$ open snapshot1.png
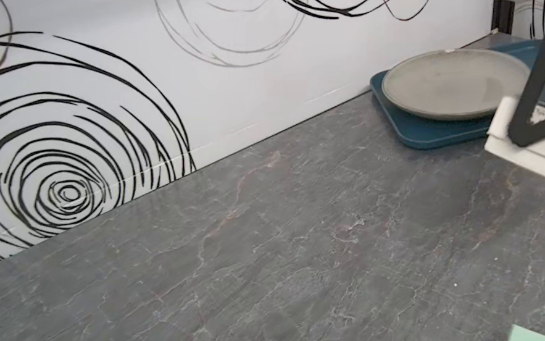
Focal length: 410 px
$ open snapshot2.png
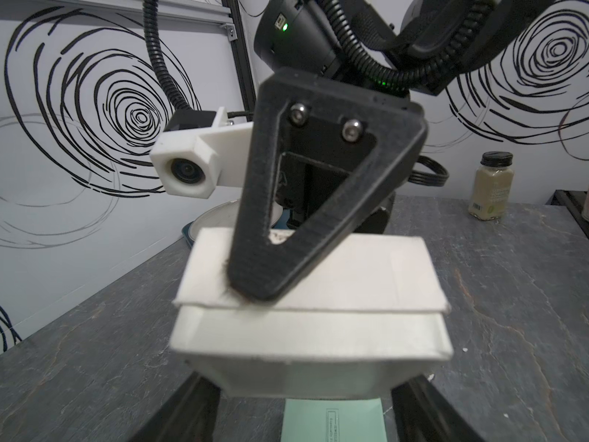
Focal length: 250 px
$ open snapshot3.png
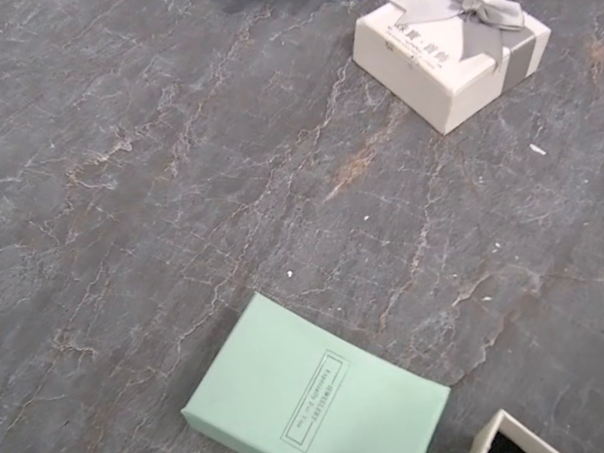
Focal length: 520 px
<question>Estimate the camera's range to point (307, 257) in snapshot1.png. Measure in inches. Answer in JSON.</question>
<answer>{"estimate_in": 15.5}</answer>
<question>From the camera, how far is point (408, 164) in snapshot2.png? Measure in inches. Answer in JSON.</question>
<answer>{"estimate_in": 3.4}</answer>
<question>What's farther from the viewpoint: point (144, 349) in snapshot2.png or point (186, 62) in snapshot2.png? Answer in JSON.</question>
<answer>{"estimate": "point (186, 62) in snapshot2.png"}</answer>
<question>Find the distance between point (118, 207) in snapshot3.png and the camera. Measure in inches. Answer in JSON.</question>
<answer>{"estimate_in": 10.4}</answer>
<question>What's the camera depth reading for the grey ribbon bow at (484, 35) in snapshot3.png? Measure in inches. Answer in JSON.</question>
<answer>{"estimate_in": 11.2}</answer>
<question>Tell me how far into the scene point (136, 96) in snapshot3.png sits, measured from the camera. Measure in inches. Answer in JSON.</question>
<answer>{"estimate_in": 12.1}</answer>
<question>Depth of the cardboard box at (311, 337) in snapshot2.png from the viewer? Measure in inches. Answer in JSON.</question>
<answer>{"estimate_in": 2.5}</answer>
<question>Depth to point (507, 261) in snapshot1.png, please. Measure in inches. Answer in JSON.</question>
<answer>{"estimate_in": 12.7}</answer>
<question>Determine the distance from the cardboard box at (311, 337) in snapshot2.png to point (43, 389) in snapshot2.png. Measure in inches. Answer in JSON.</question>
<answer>{"estimate_in": 16.1}</answer>
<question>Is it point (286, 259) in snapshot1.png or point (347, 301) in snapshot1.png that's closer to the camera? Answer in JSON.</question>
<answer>{"estimate": "point (347, 301) in snapshot1.png"}</answer>
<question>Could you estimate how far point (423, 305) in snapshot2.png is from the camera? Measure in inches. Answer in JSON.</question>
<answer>{"estimate_in": 2.6}</answer>
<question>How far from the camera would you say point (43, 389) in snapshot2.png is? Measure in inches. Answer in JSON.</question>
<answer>{"estimate_in": 11.9}</answer>
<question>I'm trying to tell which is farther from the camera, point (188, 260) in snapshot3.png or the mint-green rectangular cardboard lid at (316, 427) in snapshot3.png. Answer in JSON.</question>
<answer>{"estimate": "point (188, 260) in snapshot3.png"}</answer>
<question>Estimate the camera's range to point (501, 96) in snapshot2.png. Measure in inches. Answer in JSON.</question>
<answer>{"estimate_in": 18.0}</answer>
